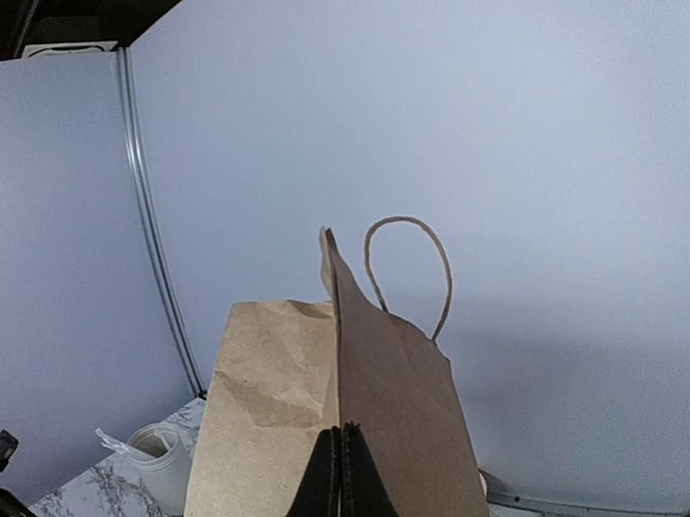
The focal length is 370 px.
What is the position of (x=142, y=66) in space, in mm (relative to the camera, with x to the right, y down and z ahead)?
(-462, -453, 728)

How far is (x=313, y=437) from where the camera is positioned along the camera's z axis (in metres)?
0.131

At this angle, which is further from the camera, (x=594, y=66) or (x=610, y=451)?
(x=610, y=451)

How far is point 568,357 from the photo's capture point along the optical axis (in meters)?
0.405

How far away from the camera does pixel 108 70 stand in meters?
0.727

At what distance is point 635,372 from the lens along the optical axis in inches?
13.88

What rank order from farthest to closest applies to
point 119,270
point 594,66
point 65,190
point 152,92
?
point 119,270 → point 152,92 → point 65,190 → point 594,66

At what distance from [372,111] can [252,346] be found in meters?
0.389

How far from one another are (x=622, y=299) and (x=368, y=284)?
0.355 metres

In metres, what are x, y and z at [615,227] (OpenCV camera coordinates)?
(0.313, -0.031, 0.337)

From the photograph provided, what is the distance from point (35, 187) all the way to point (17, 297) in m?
0.239

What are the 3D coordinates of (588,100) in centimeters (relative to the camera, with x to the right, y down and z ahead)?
(27.2, -16.7, 31.4)

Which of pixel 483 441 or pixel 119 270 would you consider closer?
pixel 483 441

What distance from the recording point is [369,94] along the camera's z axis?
458mm

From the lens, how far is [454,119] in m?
0.409

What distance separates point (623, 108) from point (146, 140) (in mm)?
923

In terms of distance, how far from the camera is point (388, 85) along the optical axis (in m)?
0.440

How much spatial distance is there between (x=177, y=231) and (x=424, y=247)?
1.918ft

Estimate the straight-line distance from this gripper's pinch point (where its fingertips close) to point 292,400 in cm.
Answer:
5.4

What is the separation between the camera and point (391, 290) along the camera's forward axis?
1.742 feet

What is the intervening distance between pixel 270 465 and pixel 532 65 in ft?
1.425

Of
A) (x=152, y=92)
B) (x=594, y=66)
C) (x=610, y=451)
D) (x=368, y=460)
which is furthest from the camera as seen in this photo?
(x=152, y=92)

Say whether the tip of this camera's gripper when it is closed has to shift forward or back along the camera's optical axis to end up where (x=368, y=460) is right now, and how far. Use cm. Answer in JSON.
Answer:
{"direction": "back", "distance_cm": 1.9}

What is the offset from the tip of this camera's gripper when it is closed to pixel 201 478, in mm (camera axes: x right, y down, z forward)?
(-56, 39, 33)

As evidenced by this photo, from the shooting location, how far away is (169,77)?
68.0 centimetres

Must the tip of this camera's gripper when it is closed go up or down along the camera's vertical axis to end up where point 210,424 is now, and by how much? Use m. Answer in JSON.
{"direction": "down", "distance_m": 0.021}

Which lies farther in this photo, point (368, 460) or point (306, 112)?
point (306, 112)
